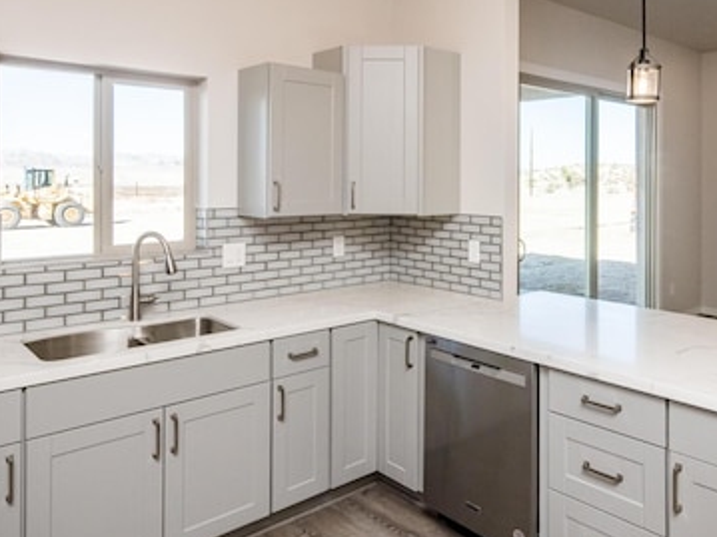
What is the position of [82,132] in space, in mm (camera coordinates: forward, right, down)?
(2911, -1217, -610)

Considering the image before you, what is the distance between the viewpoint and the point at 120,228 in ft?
9.96

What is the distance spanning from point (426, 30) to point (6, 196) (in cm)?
228

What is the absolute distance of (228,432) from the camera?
2641mm

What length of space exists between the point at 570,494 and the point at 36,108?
8.62 ft

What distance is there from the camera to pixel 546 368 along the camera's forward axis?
7.71 ft

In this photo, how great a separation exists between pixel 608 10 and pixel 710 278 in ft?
11.3

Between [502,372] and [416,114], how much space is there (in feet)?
4.68

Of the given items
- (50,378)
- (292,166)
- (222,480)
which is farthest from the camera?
(292,166)

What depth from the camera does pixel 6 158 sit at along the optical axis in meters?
2.72

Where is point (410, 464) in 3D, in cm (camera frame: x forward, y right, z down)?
(299, 25, 89)

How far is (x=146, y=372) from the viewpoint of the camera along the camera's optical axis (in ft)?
7.88

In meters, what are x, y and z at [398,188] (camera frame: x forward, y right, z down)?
(3.29, 0.21, -0.42)

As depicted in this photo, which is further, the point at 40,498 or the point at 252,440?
the point at 252,440

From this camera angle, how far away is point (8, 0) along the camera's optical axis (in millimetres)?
2562

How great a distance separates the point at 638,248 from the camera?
6120 millimetres

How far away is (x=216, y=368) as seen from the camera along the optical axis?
8.46 feet

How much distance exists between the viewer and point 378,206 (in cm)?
333

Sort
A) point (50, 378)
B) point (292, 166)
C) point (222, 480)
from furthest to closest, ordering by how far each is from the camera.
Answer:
point (292, 166) → point (222, 480) → point (50, 378)

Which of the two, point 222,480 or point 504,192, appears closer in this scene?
point 222,480

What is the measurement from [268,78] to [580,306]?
1.88 meters

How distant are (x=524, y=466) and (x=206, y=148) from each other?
2.05 meters

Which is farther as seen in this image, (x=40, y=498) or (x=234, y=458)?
(x=234, y=458)
